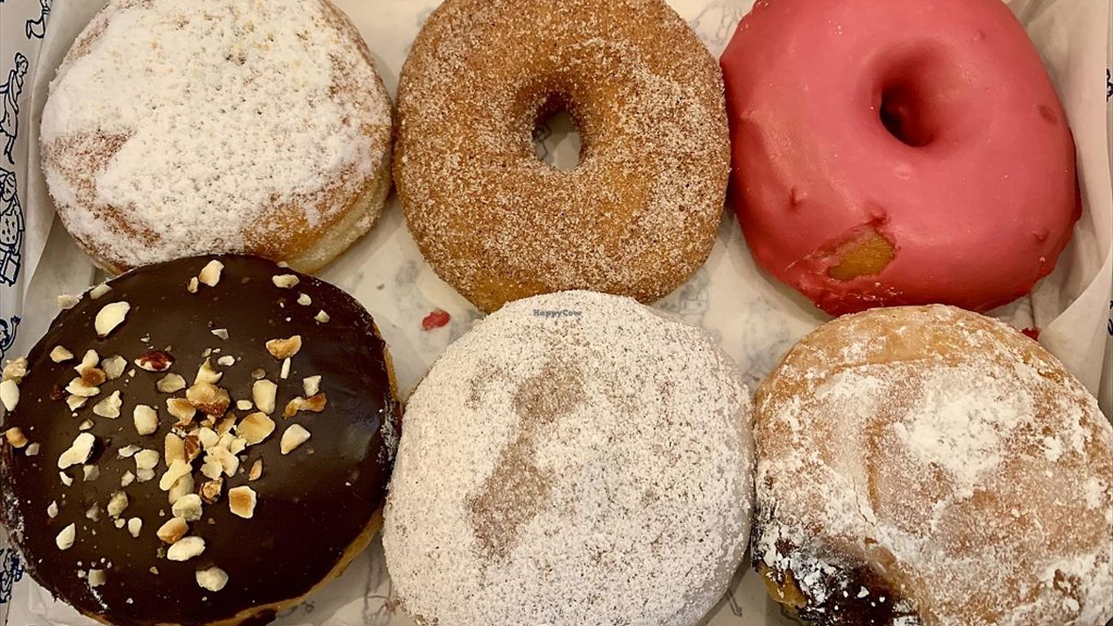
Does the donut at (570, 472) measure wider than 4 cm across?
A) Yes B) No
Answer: A)
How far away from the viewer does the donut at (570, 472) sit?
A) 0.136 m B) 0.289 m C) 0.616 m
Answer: B)
